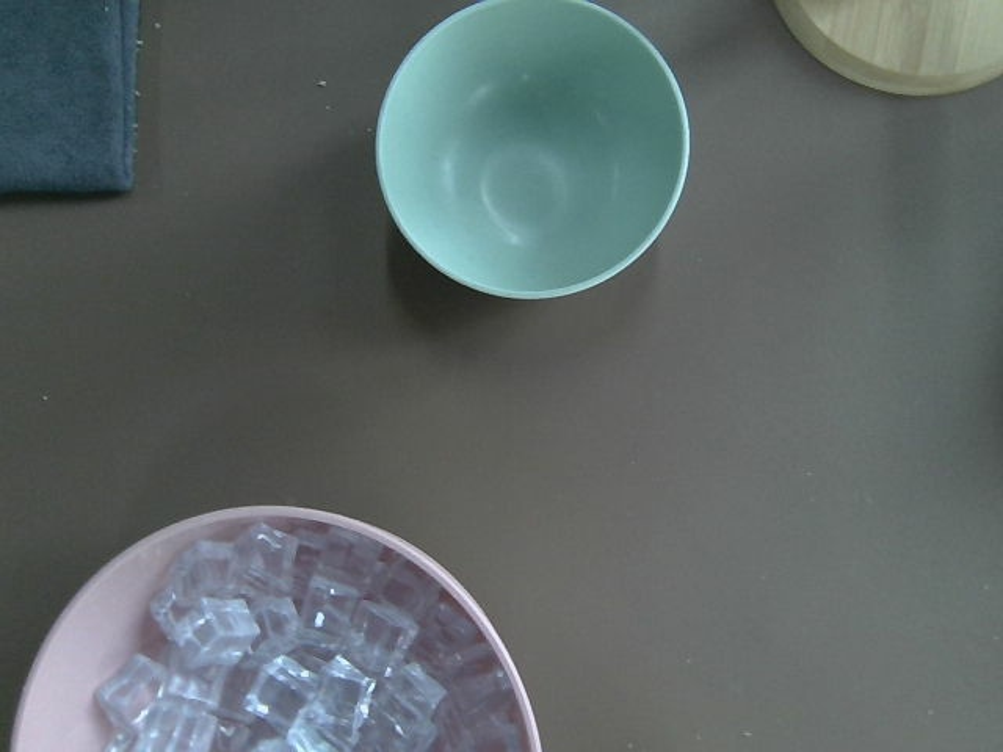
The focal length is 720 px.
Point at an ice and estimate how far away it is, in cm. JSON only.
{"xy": [127, 696], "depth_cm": 30.7}
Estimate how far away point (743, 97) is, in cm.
36.3
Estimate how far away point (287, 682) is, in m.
0.31
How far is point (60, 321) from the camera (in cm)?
38.1
